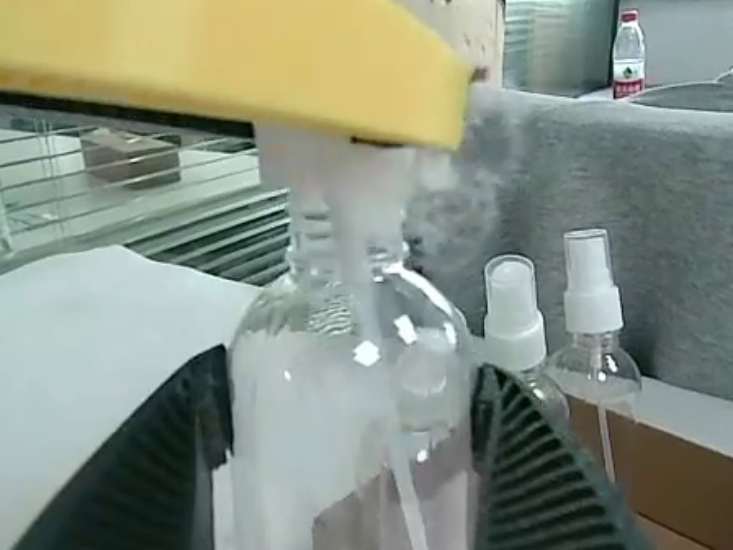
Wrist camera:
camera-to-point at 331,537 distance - 5 inches
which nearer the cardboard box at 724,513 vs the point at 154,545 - the point at 154,545
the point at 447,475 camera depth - 5 inches
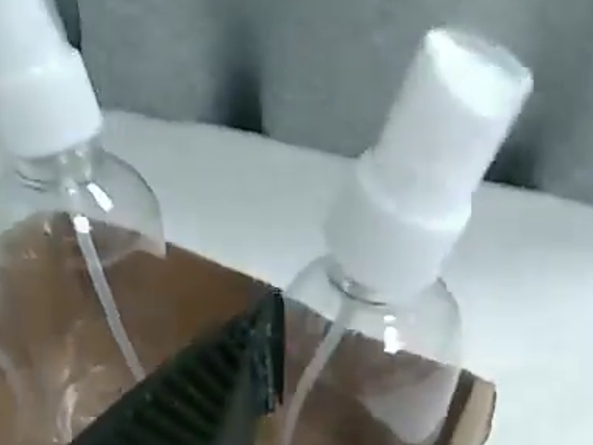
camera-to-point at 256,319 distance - 5 inches
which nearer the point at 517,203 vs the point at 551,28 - the point at 551,28
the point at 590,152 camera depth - 12 inches
